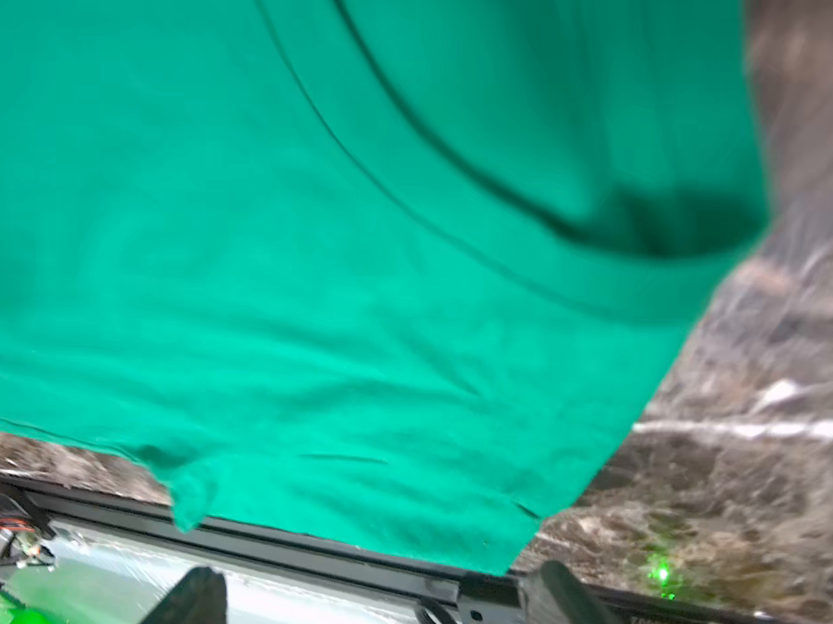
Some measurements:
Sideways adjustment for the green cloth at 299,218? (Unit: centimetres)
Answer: 2.6 cm left
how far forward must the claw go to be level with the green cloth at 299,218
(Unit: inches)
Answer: about 3.3 in
